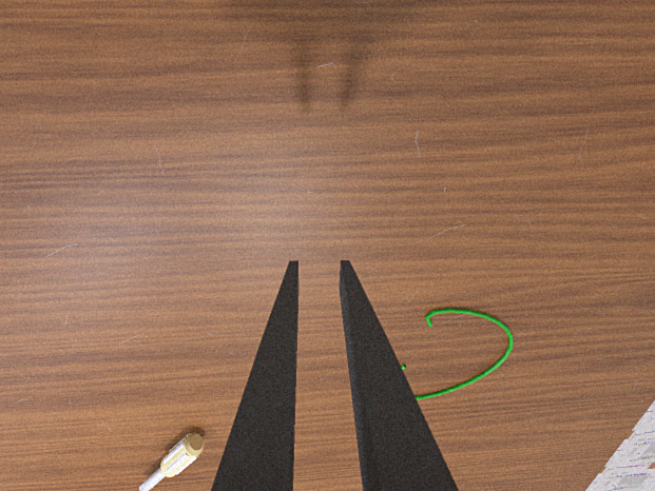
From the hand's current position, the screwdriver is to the left.
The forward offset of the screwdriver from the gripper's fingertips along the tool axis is 6.9 centimetres.
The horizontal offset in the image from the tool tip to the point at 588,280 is 21.4 centimetres right.
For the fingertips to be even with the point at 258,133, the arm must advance 8.5 centimetres.
